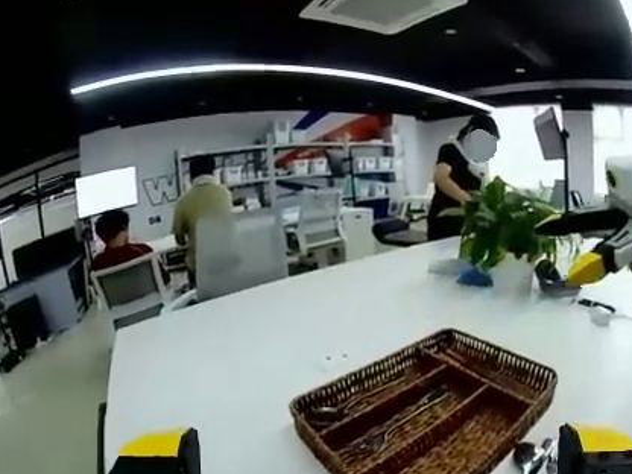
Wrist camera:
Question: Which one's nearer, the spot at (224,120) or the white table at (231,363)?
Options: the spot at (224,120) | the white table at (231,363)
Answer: the white table at (231,363)

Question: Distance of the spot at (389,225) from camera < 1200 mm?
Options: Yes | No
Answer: No

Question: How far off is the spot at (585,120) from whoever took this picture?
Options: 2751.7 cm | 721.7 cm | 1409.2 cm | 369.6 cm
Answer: 369.6 cm

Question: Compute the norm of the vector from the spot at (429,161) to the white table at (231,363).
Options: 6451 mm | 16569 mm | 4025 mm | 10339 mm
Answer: 6451 mm

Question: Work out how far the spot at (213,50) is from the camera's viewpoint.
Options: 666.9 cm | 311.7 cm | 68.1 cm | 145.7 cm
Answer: 311.7 cm

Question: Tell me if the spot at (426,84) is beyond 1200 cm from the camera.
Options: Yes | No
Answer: No

